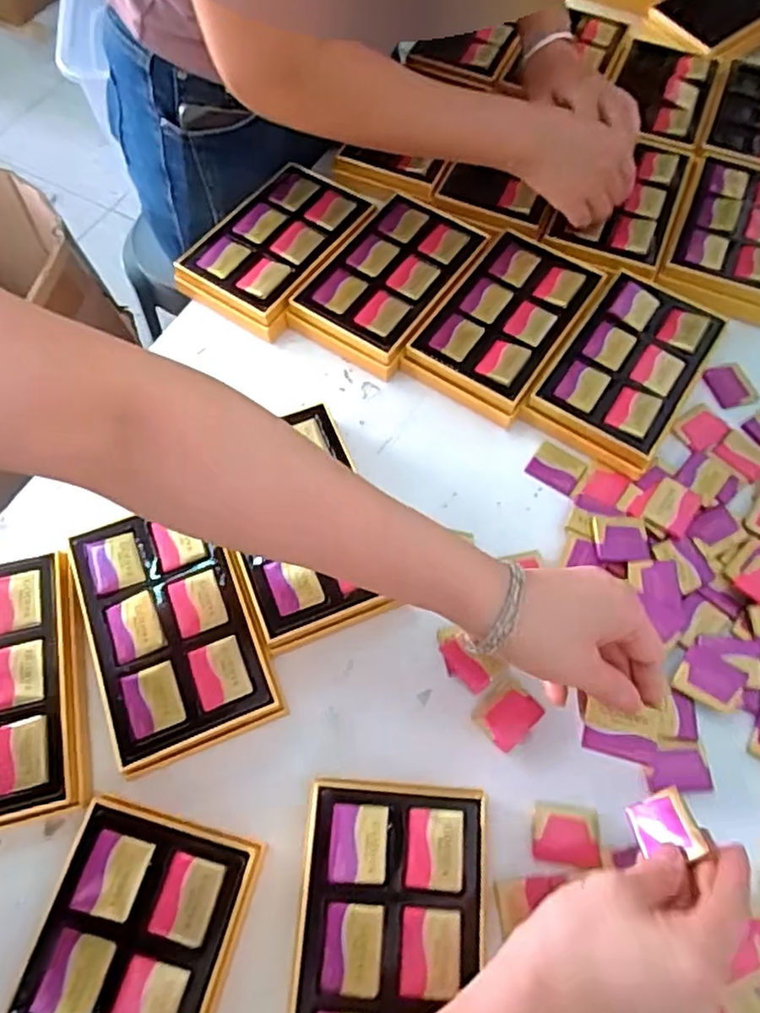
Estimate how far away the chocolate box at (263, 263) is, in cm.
58.2
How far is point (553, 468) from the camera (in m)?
0.500
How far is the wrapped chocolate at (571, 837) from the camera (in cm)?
39.1
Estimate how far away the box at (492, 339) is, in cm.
54.7
